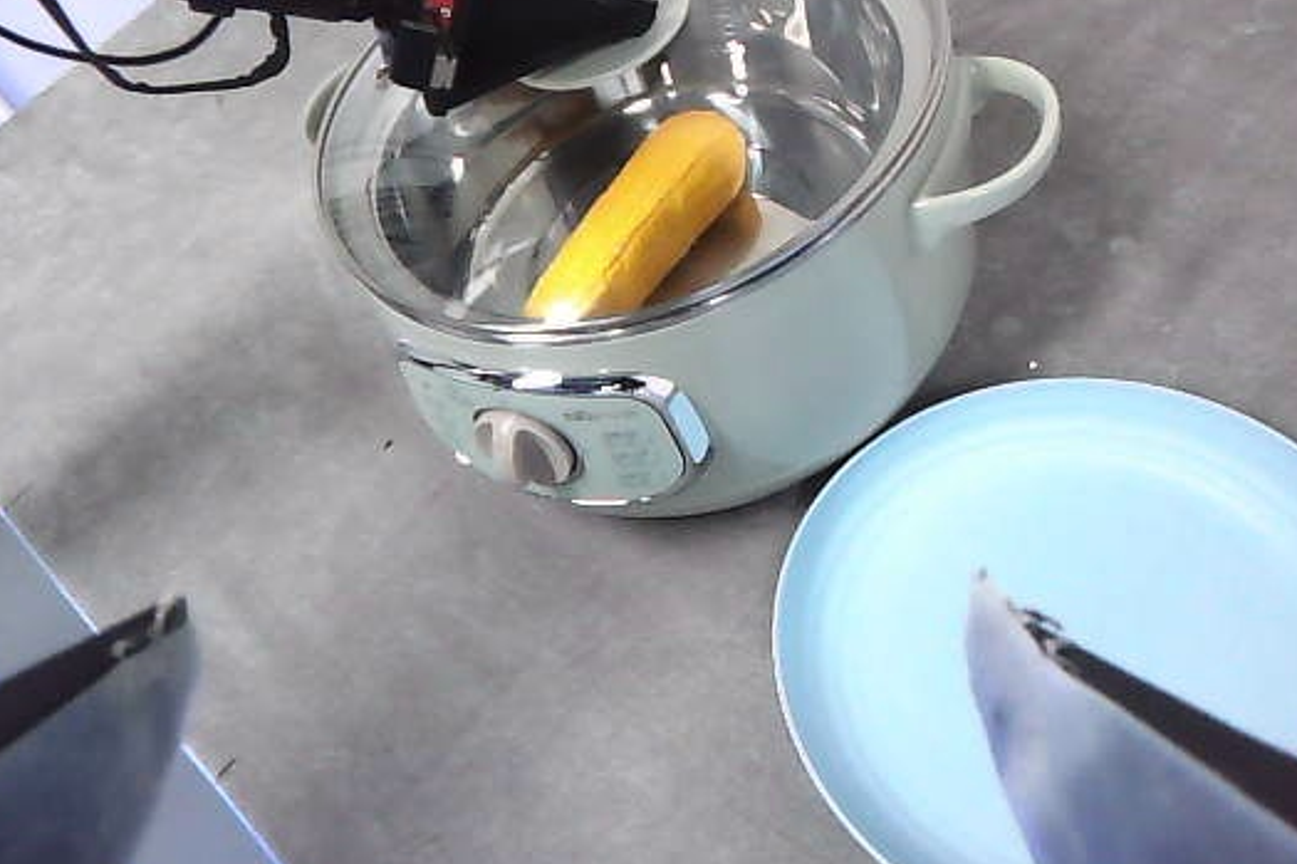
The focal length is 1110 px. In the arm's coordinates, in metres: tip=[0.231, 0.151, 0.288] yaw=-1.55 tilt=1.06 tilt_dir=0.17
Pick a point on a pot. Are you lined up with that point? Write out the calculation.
Pot: pixel (820, 342)
Where the gripper would land if lowered straight down: below the picture
Gap right in the picture ≈ 0.037 m
Gap up in the picture ≈ 0.193 m
Picture right, in the arm's axes = (cos(yaw), sin(yaw)) = (cos(-1.55), sin(-1.55)) = (0.021, -1.000)
Picture up, in the arm's axes = (-sin(yaw), cos(yaw)) = (1.000, 0.021)
Move = gap right · picture right + gap up · picture up = 0.037 · (0.021, -1.000) + 0.193 · (1.000, 0.021) = (0.194, -0.033) m
New position = tip + move = (0.231, 0.151) + (0.194, -0.033) = (0.425, 0.118) m
Length of the move = √(0.194² + (-0.033)²) = 0.197 m
Lined up (within 0.02 m)? 0.197 ≥ 0.02, so no
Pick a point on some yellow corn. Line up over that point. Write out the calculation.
Yellow corn: pixel (637, 216)
Where the gripper would land if lowered straight down: below the picture
Gap right in the picture ≈ -0.025 m
Gap up in the picture ≈ 0.272 m
Picture right, in the arm's axes = (cos(yaw), sin(yaw)) = (cos(-1.55), sin(-1.55)) = (0.021, -1.000)
Picture up, in the arm's axes = (-sin(yaw), cos(yaw)) = (1.000, 0.021)
Move = gap right · picture right + gap up · picture up = -0.025 · (0.021, -1.000) + 0.272 · (1.000, 0.021) = (0.271, 0.031) m
New position = tip + move = (0.231, 0.151) + (0.271, 0.031) = (0.502, 0.182) m
Length of the move = √(0.271² + 0.031²) = 0.273 m
Lined up already (within 0.02 m)? 0.273 ≥ 0.02, so no
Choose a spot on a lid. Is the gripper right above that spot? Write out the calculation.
Lid: pixel (798, 45)
Where the gripper would land if lowered straight down: below the picture
Gap right in the picture ≈ 0.047 m
Gap up in the picture ≈ 0.349 m
Picture right, in the arm's axes = (cos(yaw), sin(yaw)) = (cos(-1.55), sin(-1.55)) = (0.021, -1.000)
Picture up, in the arm's axes = (-sin(yaw), cos(yaw)) = (1.000, 0.021)
Move = gap right · picture right + gap up · picture up = 0.047 · (0.021, -1.000) + 0.349 · (1.000, 0.021) = (0.350, -0.040) m
New position = tip + move = (0.231, 0.151) + (0.350, -0.040) = (0.581, 0.111) m
Length of the move = √(0.350² + (-0.040)²) = 0.352 m
Lined up (within 0.02 m)? 0.352 ≥ 0.02, so no
